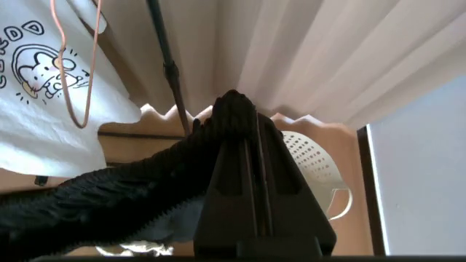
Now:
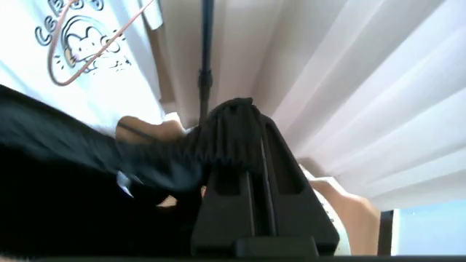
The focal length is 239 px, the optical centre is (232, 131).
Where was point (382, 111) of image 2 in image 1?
[334, 46]
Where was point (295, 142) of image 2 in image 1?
[266, 98]
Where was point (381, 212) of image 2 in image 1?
[356, 131]
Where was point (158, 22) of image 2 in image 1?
[103, 26]
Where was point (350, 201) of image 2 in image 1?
[329, 130]
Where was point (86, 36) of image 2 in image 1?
[37, 63]
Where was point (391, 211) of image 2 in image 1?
[364, 127]
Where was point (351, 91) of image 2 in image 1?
[303, 37]
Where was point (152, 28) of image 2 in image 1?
[98, 32]
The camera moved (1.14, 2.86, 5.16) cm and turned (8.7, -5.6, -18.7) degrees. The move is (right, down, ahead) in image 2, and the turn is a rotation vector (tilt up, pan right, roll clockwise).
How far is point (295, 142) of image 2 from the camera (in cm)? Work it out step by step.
Match in image 1: (266, 98)
Lens distortion: small
With the camera's turn undone = (266, 98) rotated by (-8.7, 5.6, 18.7) degrees = (293, 150)
Parallax in y = 150 - 142 = 8 px, too small to triangulate
Depth by eye ~ 102.4 cm
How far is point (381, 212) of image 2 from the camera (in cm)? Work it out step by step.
Match in image 1: (356, 131)
Lens distortion: small
With the camera's turn undone = (356, 131) rotated by (-8.7, 5.6, 18.7) degrees = (377, 215)
Parallax in x = 377 - 381 = -4 px, too small to triangulate
Depth by eye ~ 129.3 cm
